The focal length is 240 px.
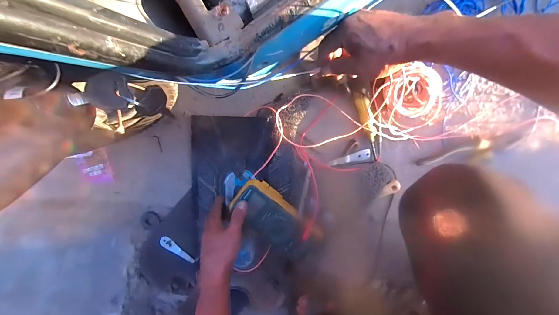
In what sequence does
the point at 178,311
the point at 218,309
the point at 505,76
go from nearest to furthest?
the point at 505,76 → the point at 218,309 → the point at 178,311

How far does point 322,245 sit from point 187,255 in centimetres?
34.4

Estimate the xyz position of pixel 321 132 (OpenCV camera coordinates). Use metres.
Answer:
(0.094, -0.057, 0.531)

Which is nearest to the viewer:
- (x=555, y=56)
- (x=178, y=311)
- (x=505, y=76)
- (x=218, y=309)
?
(x=555, y=56)

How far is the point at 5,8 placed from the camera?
106 millimetres

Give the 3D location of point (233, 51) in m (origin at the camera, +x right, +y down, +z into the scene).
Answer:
(-0.046, -0.106, 0.238)

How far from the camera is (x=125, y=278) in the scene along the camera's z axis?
601 millimetres

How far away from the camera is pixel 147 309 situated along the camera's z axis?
2.088 feet

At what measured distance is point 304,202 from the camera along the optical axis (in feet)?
1.550

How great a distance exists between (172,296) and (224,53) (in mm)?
680

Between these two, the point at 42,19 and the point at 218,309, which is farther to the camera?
the point at 218,309

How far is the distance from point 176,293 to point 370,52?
2.385 ft

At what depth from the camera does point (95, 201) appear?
67.6cm

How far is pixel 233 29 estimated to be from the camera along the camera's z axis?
23.6 cm

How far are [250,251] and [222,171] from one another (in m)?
0.194

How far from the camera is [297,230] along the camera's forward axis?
47.5cm

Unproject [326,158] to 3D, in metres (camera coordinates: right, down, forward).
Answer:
(0.101, 0.002, 0.512)

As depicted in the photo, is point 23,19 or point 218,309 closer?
point 23,19

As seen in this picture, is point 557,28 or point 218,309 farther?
point 218,309

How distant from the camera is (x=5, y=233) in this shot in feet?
2.488

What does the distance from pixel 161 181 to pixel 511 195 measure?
70.2cm

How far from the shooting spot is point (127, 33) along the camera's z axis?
6.21 inches

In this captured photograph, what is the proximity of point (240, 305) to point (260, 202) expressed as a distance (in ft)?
1.074
